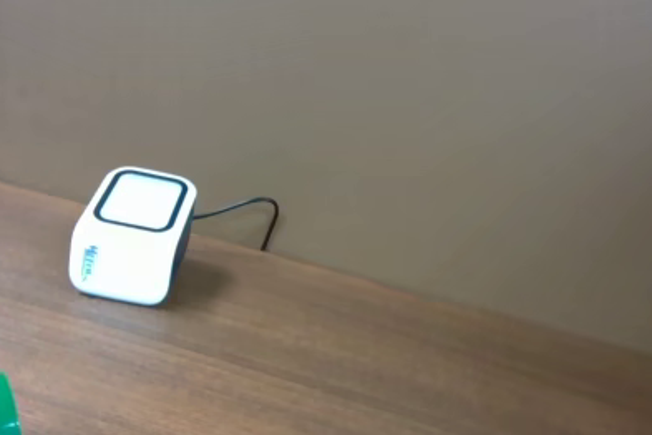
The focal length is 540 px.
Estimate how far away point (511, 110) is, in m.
0.525
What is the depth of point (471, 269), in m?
0.601
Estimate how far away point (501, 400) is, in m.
0.459
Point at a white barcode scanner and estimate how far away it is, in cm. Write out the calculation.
Pixel: (135, 223)
Edges: (76, 223), (185, 245)
Size in pixels = √((185 − 76)² + (245 − 223)²) = 111 px
Actual size ≈ 9.3 cm
Depth = focal length × actual size ÷ size in pixels = 540 × 9.3 ÷ 111 = 45.2 cm
